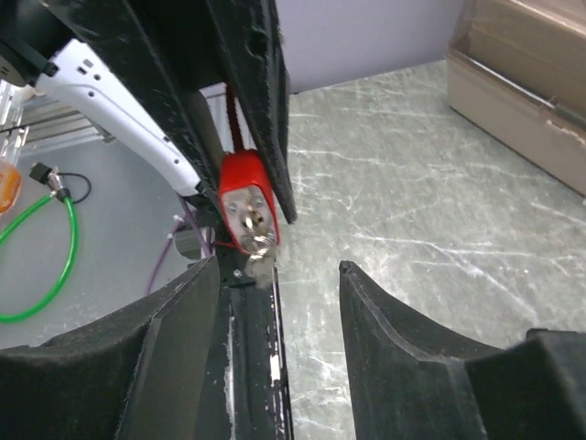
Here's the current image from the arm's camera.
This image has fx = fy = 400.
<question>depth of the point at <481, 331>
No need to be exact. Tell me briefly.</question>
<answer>Depth: 48 centimetres.</answer>
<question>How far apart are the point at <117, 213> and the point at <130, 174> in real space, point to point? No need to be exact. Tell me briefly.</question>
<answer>Just about 8 centimetres.</answer>
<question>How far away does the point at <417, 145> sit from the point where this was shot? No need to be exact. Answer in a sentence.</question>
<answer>I'd say 63 centimetres.</answer>
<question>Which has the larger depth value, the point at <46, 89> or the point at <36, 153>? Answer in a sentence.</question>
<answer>The point at <36, 153> is more distant.</answer>
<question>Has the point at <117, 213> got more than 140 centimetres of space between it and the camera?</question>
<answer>no</answer>
